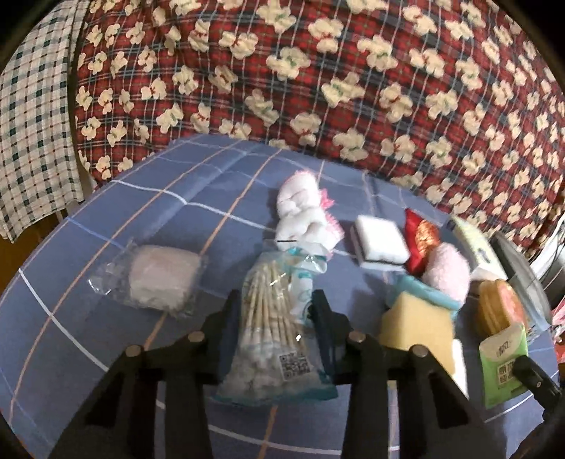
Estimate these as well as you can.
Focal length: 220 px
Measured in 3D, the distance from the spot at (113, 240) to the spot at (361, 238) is 9.6 in.
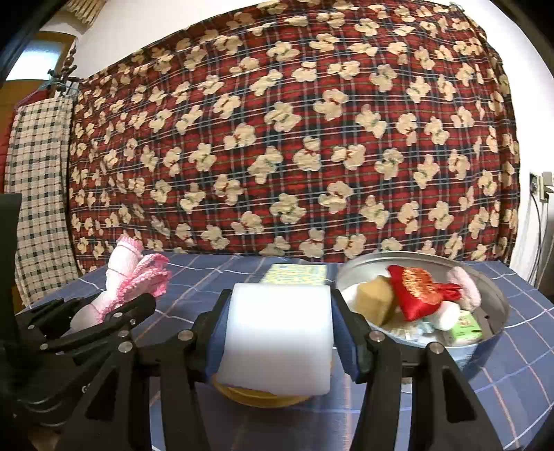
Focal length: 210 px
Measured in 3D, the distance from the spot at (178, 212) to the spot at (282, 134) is 13.0 in.
